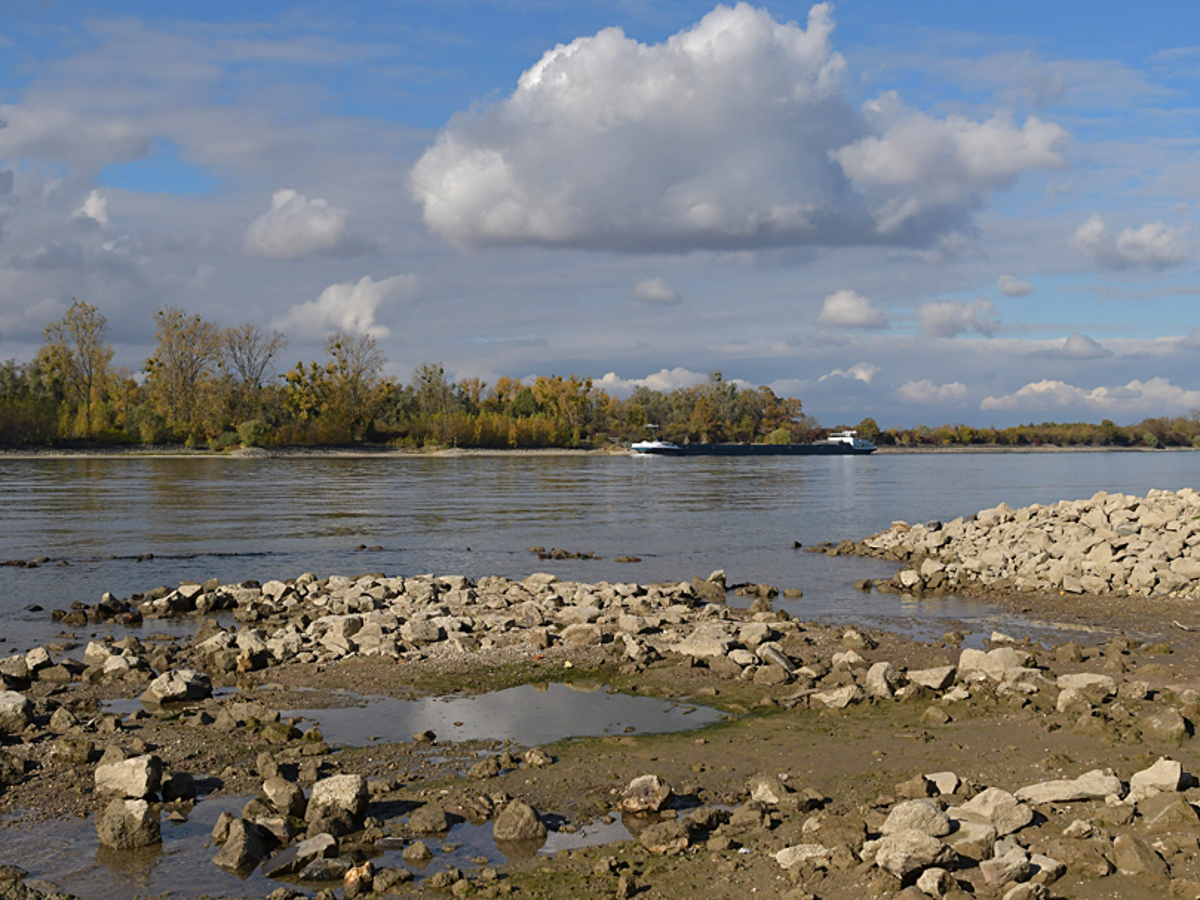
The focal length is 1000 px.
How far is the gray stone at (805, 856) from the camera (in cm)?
680.1
